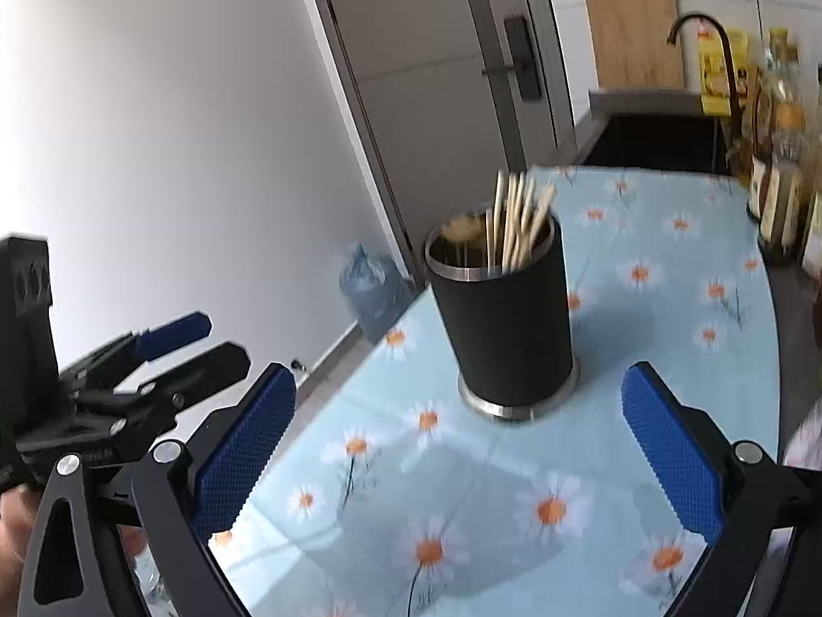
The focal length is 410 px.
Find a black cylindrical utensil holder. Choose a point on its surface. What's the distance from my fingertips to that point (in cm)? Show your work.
Where the fingertips would meet: pixel (459, 368), depth ≈ 12.9 cm
Black cylindrical utensil holder: pixel (506, 323), depth ≈ 28.7 cm
Ahead = object depth − fingertip depth = 28.7 − 12.9 = 15.8 cm
Right of the fingertips ≈ 3.5 cm
Down from the fingertips ≈ 1.1 cm
Total distance = √(ahead² + right² + down²) = √(15.8² + 3.5² + 1.1²) = 16.2 cm
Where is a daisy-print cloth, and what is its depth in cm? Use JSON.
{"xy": [418, 535], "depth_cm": 26.9}
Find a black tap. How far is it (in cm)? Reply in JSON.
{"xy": [671, 39], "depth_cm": 73.1}
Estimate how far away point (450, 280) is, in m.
0.277
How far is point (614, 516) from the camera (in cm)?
24.3
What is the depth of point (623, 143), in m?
1.051
